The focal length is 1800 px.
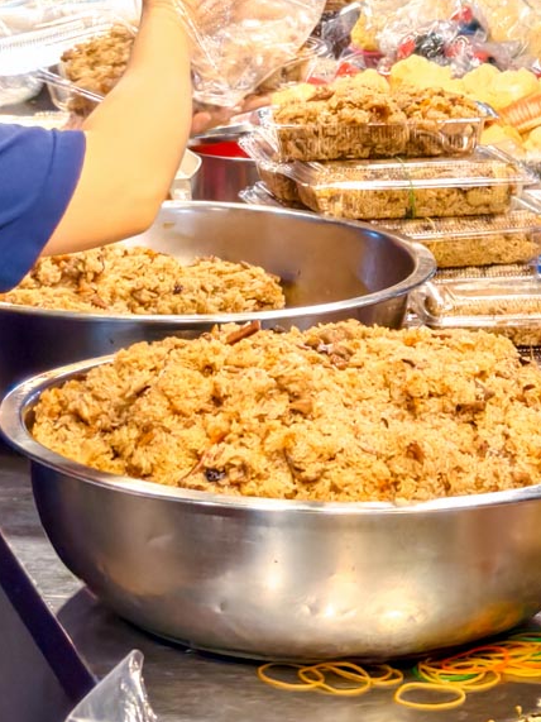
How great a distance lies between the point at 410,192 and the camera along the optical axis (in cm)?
281

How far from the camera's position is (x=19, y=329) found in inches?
89.0

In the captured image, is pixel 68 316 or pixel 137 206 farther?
pixel 68 316

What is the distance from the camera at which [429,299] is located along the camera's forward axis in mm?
2432

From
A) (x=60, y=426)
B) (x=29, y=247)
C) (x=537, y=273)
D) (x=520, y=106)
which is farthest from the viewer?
(x=520, y=106)

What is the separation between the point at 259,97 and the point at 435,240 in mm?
632

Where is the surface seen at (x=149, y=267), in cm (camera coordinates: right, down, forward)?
(-17, -13, 248)

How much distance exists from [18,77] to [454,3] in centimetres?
130

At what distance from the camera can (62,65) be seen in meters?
3.45

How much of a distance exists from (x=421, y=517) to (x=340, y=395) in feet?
0.83

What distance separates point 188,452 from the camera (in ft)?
5.93

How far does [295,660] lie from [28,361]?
672 mm

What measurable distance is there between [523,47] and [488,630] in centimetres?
276

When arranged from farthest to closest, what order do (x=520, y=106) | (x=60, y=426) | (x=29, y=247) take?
1. (x=520, y=106)
2. (x=60, y=426)
3. (x=29, y=247)

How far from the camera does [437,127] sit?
292 centimetres

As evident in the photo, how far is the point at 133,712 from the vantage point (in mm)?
1350

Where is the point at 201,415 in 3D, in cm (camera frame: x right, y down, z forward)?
(-7, 6, 186)

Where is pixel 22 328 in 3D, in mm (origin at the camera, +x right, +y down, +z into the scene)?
(-310, -41, 2258)

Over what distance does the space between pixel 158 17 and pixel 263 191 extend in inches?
44.0

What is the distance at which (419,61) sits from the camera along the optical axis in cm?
381

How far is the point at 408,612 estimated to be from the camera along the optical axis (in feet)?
5.59

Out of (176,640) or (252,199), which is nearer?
(176,640)

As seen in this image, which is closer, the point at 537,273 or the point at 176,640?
the point at 176,640
